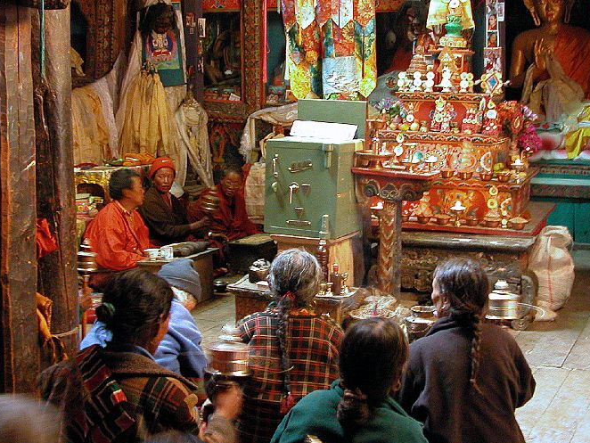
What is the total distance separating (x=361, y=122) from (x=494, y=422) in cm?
321

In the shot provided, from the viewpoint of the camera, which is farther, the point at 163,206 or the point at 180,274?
the point at 163,206

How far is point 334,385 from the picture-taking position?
3.00 meters

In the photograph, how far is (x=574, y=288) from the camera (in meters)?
8.73

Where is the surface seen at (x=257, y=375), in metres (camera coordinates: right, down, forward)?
(-0.14, 0.57, 3.91)

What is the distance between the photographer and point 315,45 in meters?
7.49

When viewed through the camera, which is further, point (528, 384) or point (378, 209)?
point (378, 209)

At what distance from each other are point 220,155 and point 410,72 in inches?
154

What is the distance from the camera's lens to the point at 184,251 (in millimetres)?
8370

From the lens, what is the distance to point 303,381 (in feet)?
12.8

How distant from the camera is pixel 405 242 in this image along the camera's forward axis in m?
7.97

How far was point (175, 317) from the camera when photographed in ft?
13.6

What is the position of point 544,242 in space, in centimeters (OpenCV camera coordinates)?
(192, 16, 805)

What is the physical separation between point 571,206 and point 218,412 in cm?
822

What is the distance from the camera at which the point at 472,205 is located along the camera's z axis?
27.3ft

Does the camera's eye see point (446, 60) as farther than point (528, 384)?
Yes

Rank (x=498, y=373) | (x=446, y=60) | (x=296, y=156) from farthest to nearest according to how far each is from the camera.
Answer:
1. (x=446, y=60)
2. (x=296, y=156)
3. (x=498, y=373)

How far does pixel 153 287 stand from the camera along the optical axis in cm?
297

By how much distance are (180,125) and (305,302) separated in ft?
25.6

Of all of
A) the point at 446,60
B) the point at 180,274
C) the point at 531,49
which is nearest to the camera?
the point at 180,274

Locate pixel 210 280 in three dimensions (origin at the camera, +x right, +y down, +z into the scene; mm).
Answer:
(-684, 478, 8590)

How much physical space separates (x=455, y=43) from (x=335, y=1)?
68.0 inches

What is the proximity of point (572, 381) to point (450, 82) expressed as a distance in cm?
313
